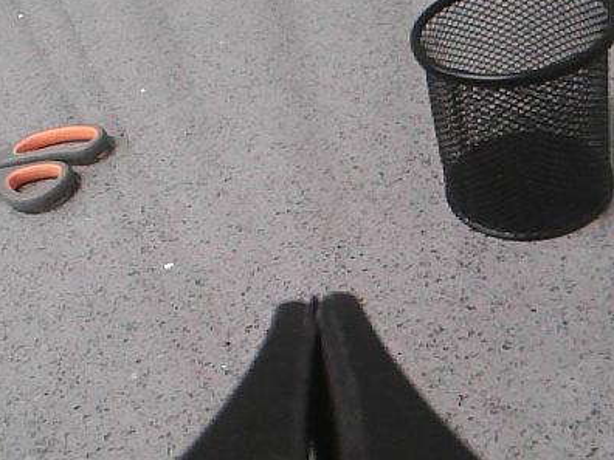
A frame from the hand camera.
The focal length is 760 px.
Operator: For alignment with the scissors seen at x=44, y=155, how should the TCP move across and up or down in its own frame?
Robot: 18.0 cm left; 11.1 cm down
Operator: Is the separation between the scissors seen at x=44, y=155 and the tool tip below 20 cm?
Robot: No
